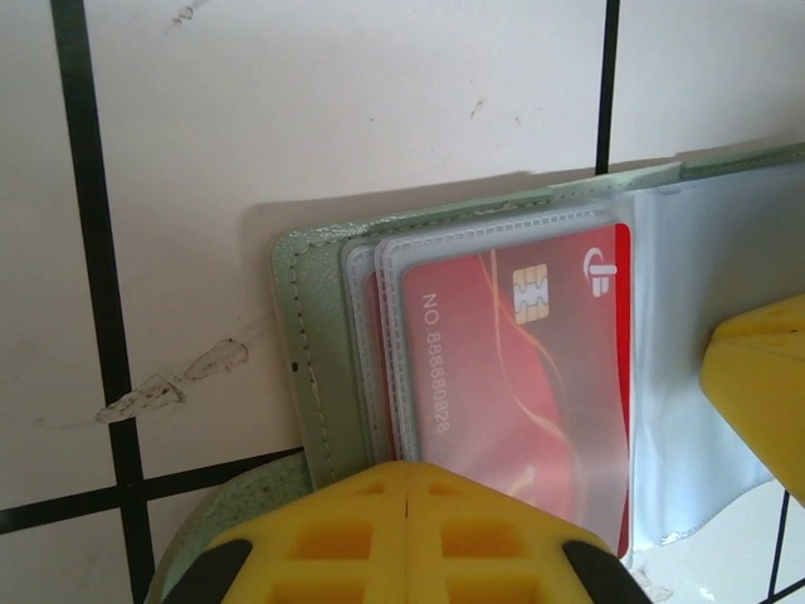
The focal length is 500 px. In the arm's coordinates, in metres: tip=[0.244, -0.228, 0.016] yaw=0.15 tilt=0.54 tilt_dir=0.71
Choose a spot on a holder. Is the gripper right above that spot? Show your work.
Holder: at (299, 341)
Going straight down, the gripper lands at: (387, 465)
Offset right in the picture ≈ -0.018 m
Offset up in the picture ≈ 0.029 m
Picture right, in the arm's axes = (cos(yaw), sin(yaw)) = (cos(0.15), sin(0.15)) = (0.989, 0.149)
Picture up, in the arm's axes = (-sin(yaw), cos(yaw)) = (-0.149, 0.989)
Move = offset right × picture right + offset up × picture up = -0.018 × (0.989, 0.149) + 0.029 × (-0.149, 0.989) = (-0.022, 0.026) m
Goal = tip + move = (0.244, -0.228) + (-0.022, 0.026) = (0.222, -0.202) m
Distance to move = √((-0.022)² + 0.026²) = 0.034 m
Lined up (within 0.02 m)? 0.034 ≥ 0.02, so no
